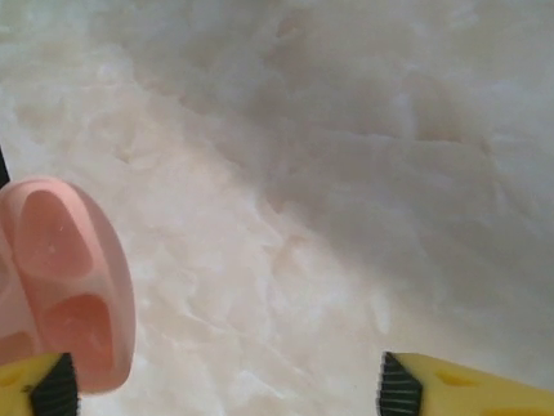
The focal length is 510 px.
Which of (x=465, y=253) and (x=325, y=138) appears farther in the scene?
(x=325, y=138)

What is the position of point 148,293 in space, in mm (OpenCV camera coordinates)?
(-61, 40, 236)

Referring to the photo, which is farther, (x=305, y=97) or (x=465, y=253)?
(x=305, y=97)

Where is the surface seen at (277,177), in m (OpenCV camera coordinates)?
(0.000, -0.015, 0.248)

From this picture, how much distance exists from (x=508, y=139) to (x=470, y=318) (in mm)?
84

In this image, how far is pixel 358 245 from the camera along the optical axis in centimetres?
23.2

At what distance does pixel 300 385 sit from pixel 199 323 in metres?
0.05

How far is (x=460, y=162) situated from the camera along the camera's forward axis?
0.782ft

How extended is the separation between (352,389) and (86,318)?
140 mm

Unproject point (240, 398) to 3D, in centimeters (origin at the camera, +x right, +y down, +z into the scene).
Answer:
(-1.6, 8.0, 21.6)

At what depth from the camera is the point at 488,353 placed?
210 millimetres

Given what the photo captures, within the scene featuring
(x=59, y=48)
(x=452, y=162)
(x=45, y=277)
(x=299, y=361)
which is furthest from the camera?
(x=59, y=48)

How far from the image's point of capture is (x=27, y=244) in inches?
3.83

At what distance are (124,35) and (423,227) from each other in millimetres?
200

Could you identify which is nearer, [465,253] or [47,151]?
[465,253]

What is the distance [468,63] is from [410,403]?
212 mm

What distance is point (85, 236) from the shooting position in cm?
9.7

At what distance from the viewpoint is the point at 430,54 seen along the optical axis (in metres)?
0.26

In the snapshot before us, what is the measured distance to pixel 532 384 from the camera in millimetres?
205

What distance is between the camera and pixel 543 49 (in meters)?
0.25

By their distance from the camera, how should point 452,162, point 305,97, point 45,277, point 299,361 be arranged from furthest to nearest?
1. point 305,97
2. point 452,162
3. point 299,361
4. point 45,277

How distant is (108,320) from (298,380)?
5.18 inches

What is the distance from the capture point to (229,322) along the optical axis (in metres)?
0.23
